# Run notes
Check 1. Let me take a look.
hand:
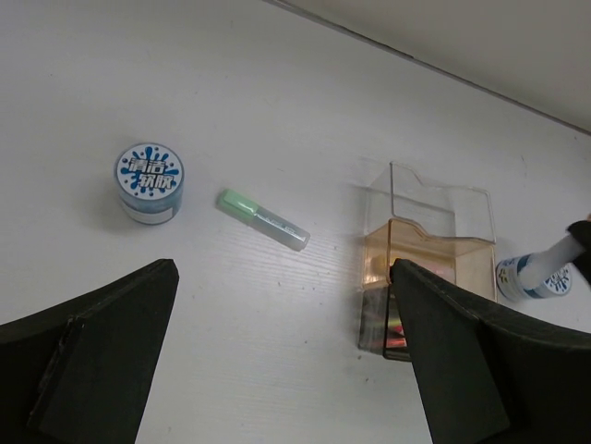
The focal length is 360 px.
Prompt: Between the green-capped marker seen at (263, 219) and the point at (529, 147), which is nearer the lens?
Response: The green-capped marker seen at (263, 219).

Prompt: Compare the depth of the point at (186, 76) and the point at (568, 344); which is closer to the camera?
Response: The point at (568, 344).

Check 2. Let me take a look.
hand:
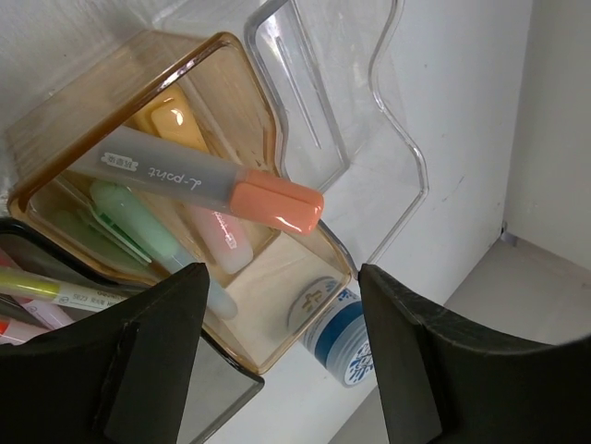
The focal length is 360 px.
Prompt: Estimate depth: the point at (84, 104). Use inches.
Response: Approximately 4.7 inches.

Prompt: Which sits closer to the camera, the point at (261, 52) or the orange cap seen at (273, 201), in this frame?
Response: The orange cap seen at (273, 201).

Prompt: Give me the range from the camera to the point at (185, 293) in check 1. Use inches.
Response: Approximately 15.2 inches.

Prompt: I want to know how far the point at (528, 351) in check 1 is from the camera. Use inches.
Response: Approximately 2.5 inches.

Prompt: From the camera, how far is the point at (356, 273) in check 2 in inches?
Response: Approximately 8.5 inches.

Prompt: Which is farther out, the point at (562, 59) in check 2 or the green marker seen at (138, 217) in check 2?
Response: The point at (562, 59) in check 2.

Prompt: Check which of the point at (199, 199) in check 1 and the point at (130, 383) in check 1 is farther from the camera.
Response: The point at (199, 199) in check 1.

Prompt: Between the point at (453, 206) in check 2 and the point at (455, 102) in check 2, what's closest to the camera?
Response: The point at (455, 102) in check 2.

